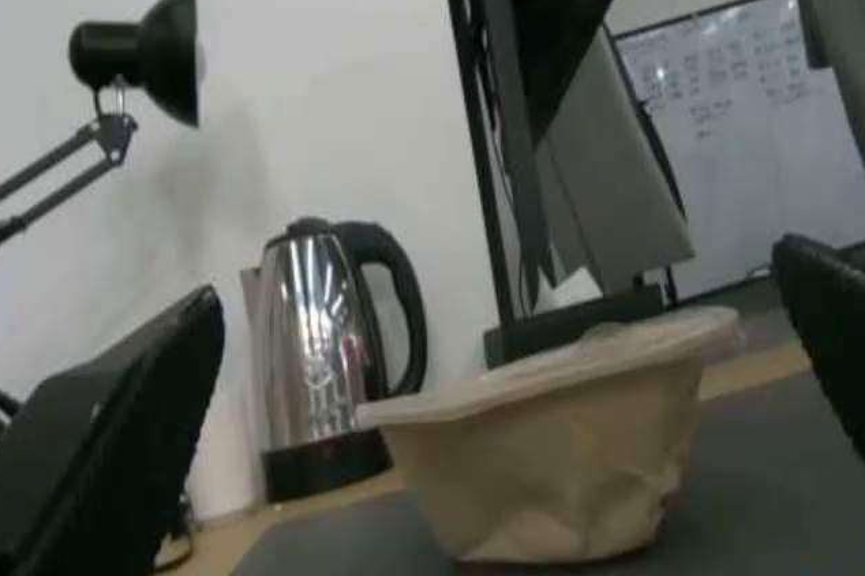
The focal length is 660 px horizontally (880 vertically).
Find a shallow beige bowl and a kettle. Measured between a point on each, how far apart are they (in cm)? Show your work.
Shallow beige bowl: pixel (550, 459), depth ~ 26.9 cm
Kettle: pixel (318, 350), depth ~ 72.8 cm
Difference across the image ~ 18.1 cm
Depth difference = 72.8 - 26.9 = 45.9 cm
Straight-line distance = sqrt(difference across the image**2 + depth difference**2) = sqrt(18.1**2 + 45.9**2) = 49.3 cm
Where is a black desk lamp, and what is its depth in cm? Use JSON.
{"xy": [150, 56], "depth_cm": 69.6}
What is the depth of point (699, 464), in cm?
40.7
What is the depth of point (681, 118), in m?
2.750
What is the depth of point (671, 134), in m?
2.748
